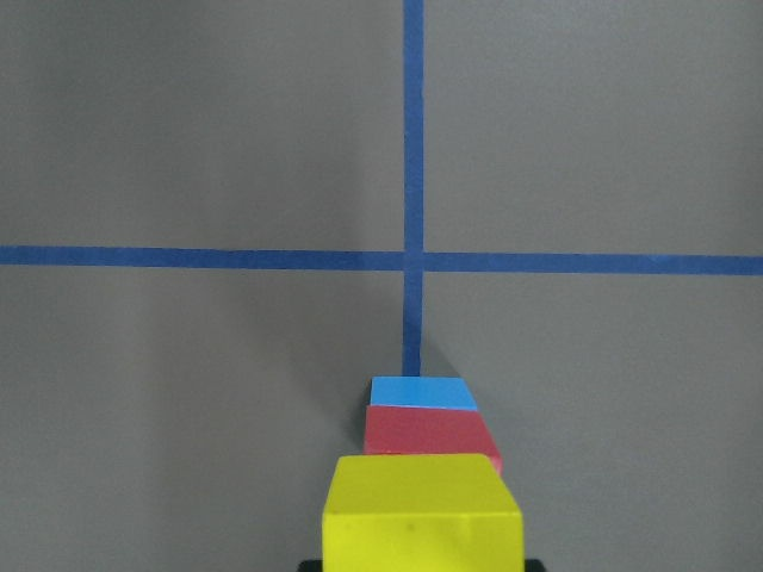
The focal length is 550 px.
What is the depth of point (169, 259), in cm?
29.0
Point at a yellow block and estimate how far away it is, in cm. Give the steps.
Location: (401, 513)
Endpoints: (323, 513), (520, 513)
Apparent span = 520 − 323 = 197 px
Real span ≈ 4.9 cm
Distance = focal length × real span ÷ apparent span = 550 × 4.9 ÷ 197 = 13.7 cm
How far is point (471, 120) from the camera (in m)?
0.280
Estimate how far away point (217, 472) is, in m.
0.302
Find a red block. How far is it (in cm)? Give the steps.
Location: (396, 429)
Endpoints: (366, 424), (494, 443)
Apparent span = √((494 − 366)² + (443 − 424)²) = 129 px
Real span ≈ 5.1 cm
Distance = focal length × real span ÷ apparent span = 550 × 5.1 ÷ 129 = 21.7 cm
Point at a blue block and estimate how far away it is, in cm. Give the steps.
Location: (396, 392)
Endpoints: (372, 389), (470, 394)
Apparent span = √((470 − 372)² + (394 − 389)²) = 98 px
Real span ≈ 4.7 cm
Distance = focal length × real span ÷ apparent span = 550 × 4.7 ÷ 98 = 26.4 cm
